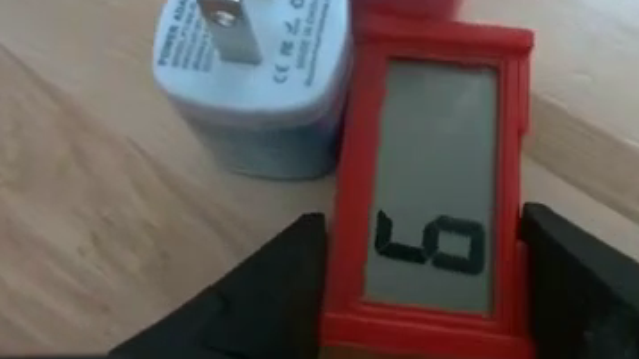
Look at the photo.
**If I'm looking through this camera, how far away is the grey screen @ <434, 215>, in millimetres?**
Roughly 99 mm from the viewpoint.

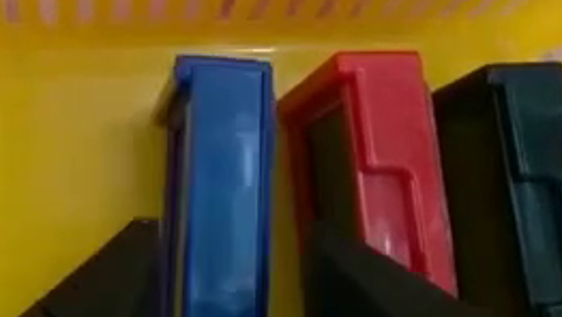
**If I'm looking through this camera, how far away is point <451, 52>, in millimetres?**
Roughly 164 mm from the viewpoint.

